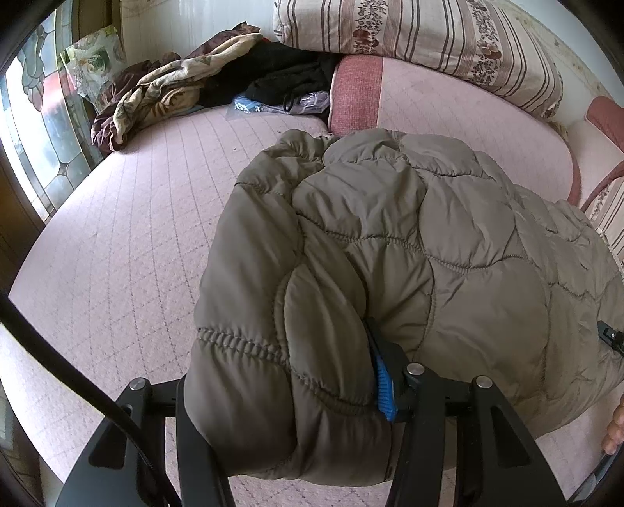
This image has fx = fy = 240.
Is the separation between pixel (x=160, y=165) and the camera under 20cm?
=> No.
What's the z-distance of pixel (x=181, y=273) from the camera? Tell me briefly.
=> 22.3cm, roughly.
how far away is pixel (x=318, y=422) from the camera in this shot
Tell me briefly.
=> I'd estimate 7.1cm.
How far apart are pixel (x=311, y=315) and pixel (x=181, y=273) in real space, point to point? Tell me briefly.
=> approx 18.7cm
